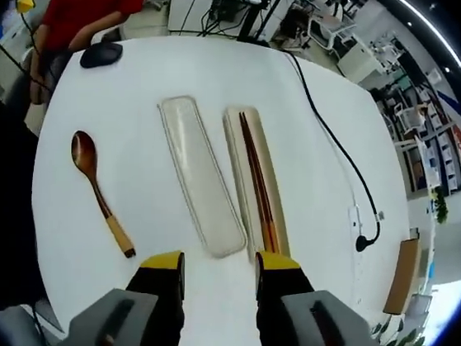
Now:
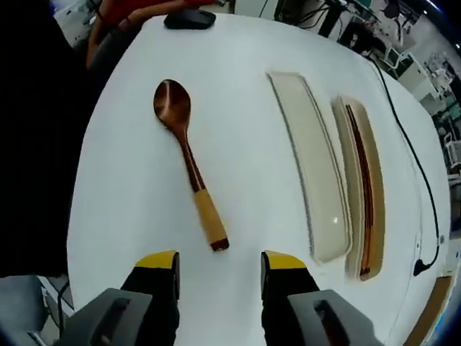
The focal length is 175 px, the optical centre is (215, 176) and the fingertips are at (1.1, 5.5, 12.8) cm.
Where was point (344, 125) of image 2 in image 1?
[233, 137]
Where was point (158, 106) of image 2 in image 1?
[74, 155]
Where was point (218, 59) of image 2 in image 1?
[119, 97]
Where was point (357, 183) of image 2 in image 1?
[250, 189]
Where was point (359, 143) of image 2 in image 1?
[250, 149]
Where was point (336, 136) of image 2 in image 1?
[223, 150]
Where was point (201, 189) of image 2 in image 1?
[110, 216]
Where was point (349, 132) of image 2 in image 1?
[238, 141]
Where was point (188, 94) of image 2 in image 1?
[93, 142]
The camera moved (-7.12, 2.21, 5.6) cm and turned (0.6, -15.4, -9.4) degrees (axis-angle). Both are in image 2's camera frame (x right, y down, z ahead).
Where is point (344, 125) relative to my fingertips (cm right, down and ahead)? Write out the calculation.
Same point in image 1: (233, 137)
Lens distortion: too large to triangulate
Estimated depth ≈ 17.5 cm
Right of the camera ≈ 16.7 cm
Down from the camera ≈ -6.5 cm
Offset = (right, down, depth) - fingertips = (16.7, -6.5, 17.5) - (1.1, 5.5, 12.8) = (15.6, -12.0, 4.7) cm
Between the fingers? no
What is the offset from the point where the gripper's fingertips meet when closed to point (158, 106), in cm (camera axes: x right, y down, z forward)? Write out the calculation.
Same point in image 1: (74, 155)
Lens distortion: too large to triangulate
Estimated depth ≈ 16.9 cm
Right of the camera ≈ -6.1 cm
Down from the camera ≈ -7.4 cm
Offset = (right, down, depth) - fingertips = (-6.1, -7.4, 16.9) - (1.1, 5.5, 12.8) = (-7.2, -12.9, 4.1) cm
Between the fingers? no
